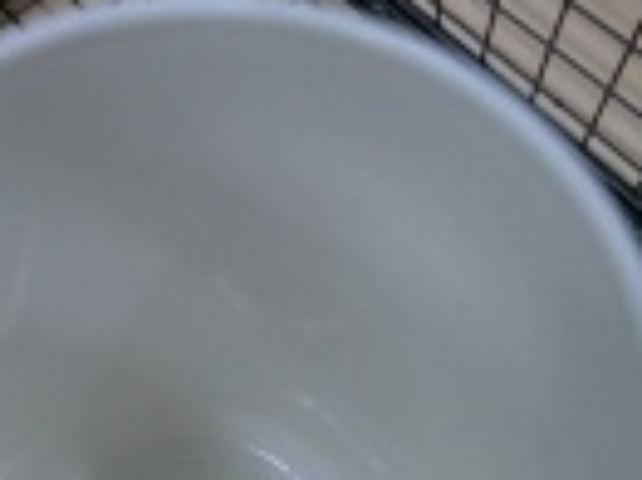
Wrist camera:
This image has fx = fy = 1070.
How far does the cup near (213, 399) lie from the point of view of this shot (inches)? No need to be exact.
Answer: ~5 in
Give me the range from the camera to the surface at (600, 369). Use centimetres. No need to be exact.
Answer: ~9 cm
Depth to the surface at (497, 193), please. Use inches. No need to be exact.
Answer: ~4 in
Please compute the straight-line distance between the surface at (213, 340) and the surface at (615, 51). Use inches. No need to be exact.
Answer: ~5 in
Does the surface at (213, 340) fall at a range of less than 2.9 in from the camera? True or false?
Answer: False
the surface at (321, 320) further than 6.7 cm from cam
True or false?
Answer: True
